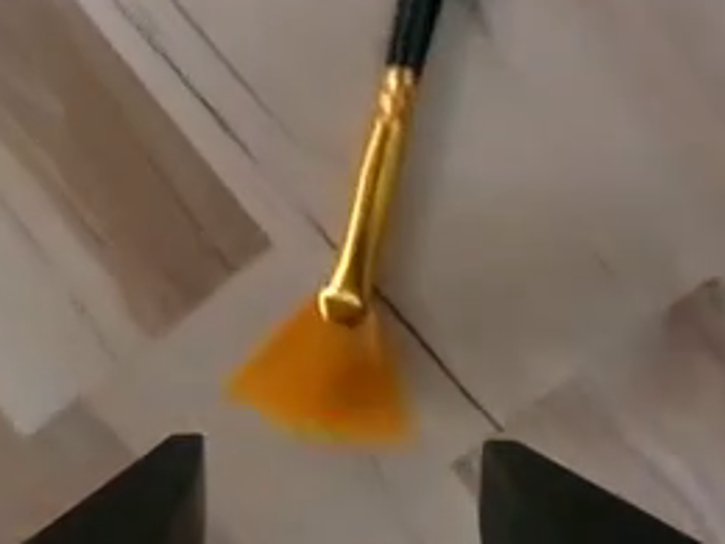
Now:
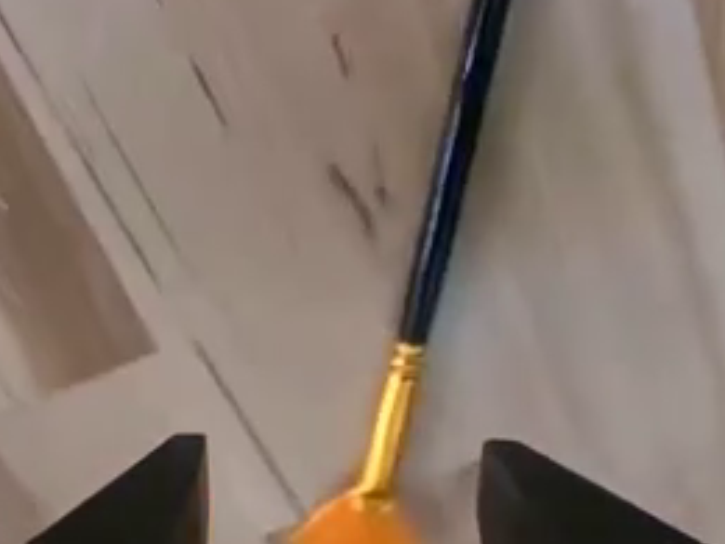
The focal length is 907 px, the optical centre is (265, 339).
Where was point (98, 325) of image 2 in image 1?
[195, 229]
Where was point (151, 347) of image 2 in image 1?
[263, 241]
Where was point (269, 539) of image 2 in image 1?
[458, 466]
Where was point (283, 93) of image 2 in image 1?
out of view
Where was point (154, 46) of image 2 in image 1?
out of view
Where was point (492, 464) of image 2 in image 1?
on the gripper
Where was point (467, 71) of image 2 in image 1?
out of view
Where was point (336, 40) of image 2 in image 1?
out of view
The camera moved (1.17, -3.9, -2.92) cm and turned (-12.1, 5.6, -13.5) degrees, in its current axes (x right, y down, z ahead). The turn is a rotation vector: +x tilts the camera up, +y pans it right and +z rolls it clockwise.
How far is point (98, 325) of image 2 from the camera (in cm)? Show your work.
Same point in image 1: (195, 229)
Lens distortion: small
With the camera's turn undone = (195, 229) rotated by (12.1, -5.6, 13.5) degrees = (152, 0)
Shift in y = 0 - 325 = -325 px
Pixels from centre = 0 - 339 = -339 px
Depth = (focal length × move down - pixels from centre × move ahead) / shift = (907 × (-3.9) - (-339) × (-2.92)) / (-325) = (-3537.3 - 989.88) / (-325) = -4527.18 / (-325) = 13.9 cm
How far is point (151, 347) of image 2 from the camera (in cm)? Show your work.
Same point in image 1: (263, 241)
Lens distortion: small
With the camera's turn undone = (263, 241) rotated by (12.1, -5.6, 13.5) degrees = (220, 32)
Shift in y = 32 - 347 = -315 px
Pixels from centre = 32 - 339 = -307 px
Depth = (focal length × move down - pixels from centre × move ahead) / shift = (907 × (-3.9) - (-307) × (-2.92)) / (-315) = (-3537.3 - 896.44) / (-315) = -4433.74 / (-315) = 14.1 cm
